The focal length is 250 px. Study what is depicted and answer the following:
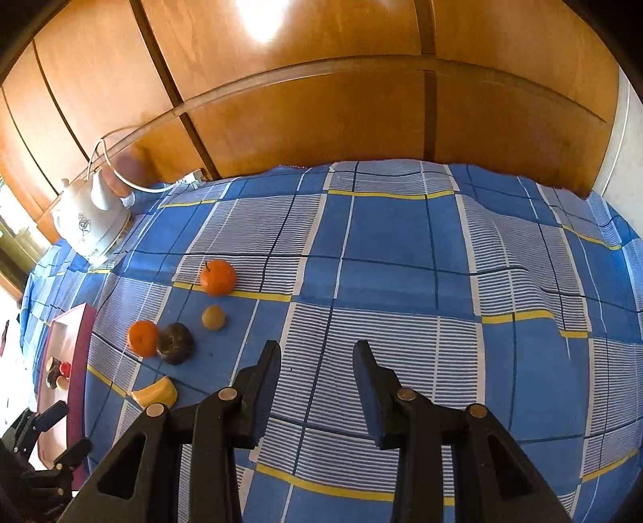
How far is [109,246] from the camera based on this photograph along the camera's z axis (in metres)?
0.365

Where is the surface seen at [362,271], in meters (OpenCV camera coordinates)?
(0.044, -0.009, 0.235)

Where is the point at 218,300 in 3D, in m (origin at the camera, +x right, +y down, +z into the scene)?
(-0.108, 0.021, 0.255)

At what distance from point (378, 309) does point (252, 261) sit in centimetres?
14.7

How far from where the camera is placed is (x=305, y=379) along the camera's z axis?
0.191 meters

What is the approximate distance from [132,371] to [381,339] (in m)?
0.281

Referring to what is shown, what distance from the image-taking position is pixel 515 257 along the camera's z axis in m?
0.187

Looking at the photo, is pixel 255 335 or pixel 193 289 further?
pixel 193 289

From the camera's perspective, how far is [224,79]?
10.15 inches

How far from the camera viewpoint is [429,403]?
7.1 centimetres

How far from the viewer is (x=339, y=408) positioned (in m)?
0.172

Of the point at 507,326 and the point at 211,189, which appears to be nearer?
the point at 507,326

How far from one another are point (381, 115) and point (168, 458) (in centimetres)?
39.5

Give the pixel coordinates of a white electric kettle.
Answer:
[91, 225]

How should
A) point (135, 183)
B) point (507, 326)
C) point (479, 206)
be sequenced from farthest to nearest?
1. point (135, 183)
2. point (479, 206)
3. point (507, 326)

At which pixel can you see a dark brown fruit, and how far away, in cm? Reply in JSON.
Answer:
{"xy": [175, 343], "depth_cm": 20.9}

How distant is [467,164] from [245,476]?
0.474 metres

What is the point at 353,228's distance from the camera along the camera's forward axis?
26.8 cm

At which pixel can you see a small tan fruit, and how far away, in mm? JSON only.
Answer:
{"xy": [213, 317], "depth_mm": 225}

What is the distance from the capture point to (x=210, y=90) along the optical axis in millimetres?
276

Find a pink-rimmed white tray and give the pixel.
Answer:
(78, 362)
